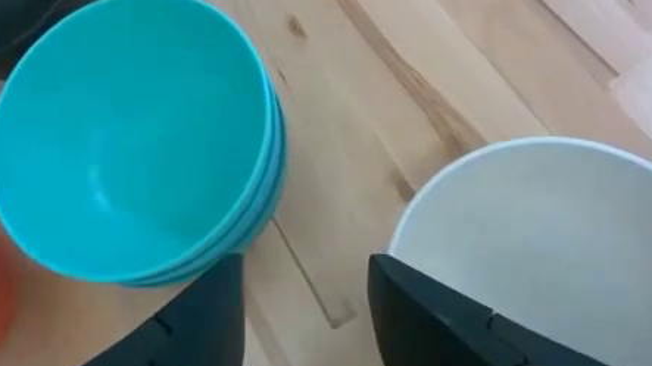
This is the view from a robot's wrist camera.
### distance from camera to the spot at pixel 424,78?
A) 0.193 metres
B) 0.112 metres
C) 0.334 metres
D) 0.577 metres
C

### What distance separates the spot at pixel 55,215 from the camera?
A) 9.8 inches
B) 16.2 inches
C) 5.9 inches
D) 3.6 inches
A

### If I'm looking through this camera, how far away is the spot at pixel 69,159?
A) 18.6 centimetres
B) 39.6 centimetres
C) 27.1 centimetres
C

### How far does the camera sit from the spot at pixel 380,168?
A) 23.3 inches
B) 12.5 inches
B

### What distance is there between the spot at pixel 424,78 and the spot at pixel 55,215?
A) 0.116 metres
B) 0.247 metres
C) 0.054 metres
B

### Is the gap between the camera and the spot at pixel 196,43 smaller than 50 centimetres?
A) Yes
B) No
A

